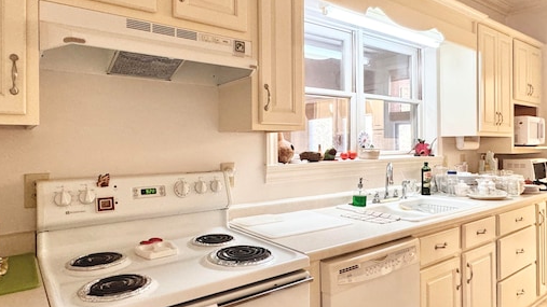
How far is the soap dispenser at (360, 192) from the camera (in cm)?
236.5
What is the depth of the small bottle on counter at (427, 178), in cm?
288.1
